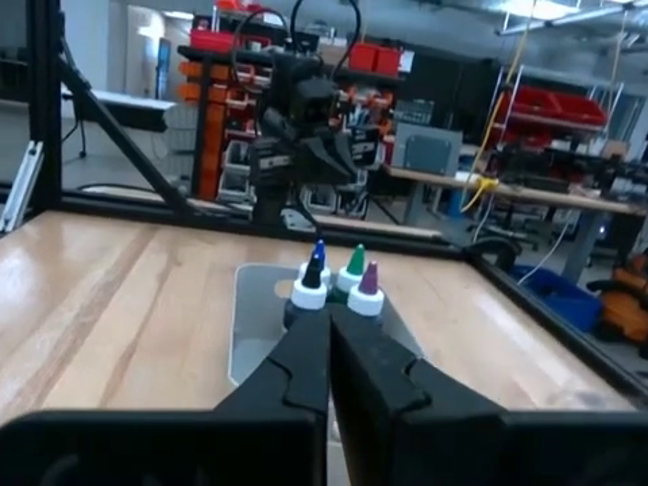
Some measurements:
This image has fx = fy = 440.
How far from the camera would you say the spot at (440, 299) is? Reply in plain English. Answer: The range from the camera to the spot at (440, 299) is 0.63 m.
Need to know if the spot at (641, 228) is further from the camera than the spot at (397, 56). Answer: yep
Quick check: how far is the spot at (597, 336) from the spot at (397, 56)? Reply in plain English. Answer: The direct distance between the spot at (597, 336) and the spot at (397, 56) works out to 1.98 m.
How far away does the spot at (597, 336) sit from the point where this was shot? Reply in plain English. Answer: The camera is separated from the spot at (597, 336) by 2.68 m.
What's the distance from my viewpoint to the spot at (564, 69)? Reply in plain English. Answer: Measured from the camera, the spot at (564, 69) is 4.68 m away.
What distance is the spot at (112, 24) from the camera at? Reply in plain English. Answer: Seen from the camera, the spot at (112, 24) lies at a depth of 4.04 m.
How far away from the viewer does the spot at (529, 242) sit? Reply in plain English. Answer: Looking through the camera, the spot at (529, 242) is about 3.92 m away.
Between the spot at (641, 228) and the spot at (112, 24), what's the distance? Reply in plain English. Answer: A string stretched from the spot at (641, 228) to the spot at (112, 24) would measure 4.92 m.
